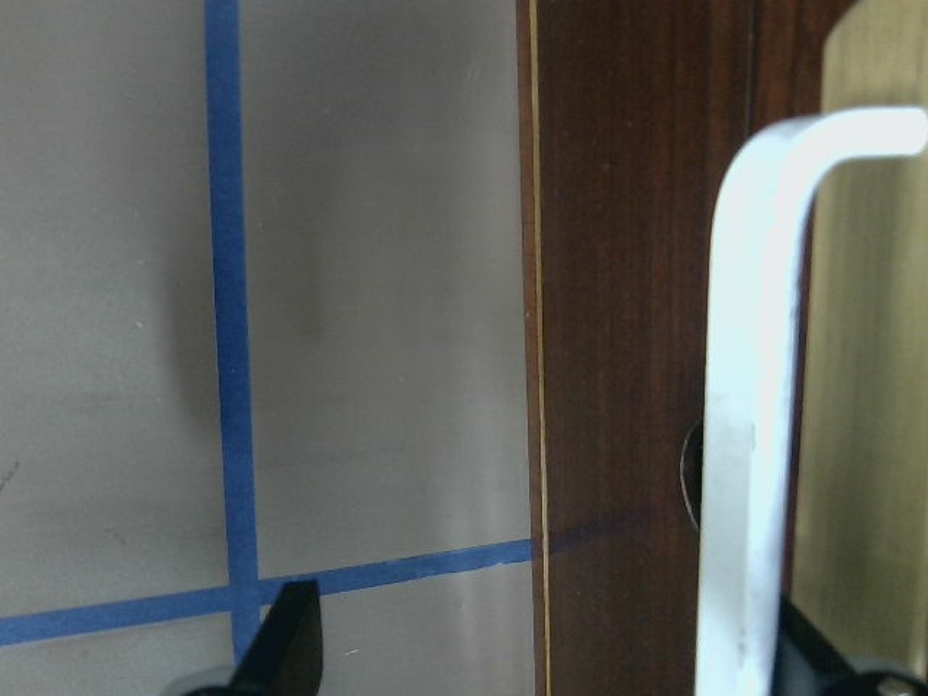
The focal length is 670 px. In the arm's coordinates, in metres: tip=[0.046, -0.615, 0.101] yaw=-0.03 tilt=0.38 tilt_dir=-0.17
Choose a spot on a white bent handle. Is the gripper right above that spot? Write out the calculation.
White bent handle: at (747, 437)
Spot straight below the gripper: (400, 461)
Offset right in the picture ≈ 0.030 m
Offset up in the picture ≈ 0.045 m
Picture right, in the arm's axes = (cos(yaw), sin(yaw)) = (cos(-0.03), sin(-0.03)) = (1.000, -0.030)
Picture up, in the arm's axes = (-sin(yaw), cos(yaw)) = (0.030, 1.000)
Move = offset right × picture right + offset up × picture up = 0.030 × (1.000, -0.030) + 0.045 × (0.030, 1.000) = (0.031, 0.044) m
Target = tip + move = (0.046, -0.615) + (0.031, 0.044) = (0.077, -0.571) m
Length of the move = √(0.031² + 0.044²) = 0.054 m
Lined up (within 0.02 m)? 0.054 ≥ 0.02, so no
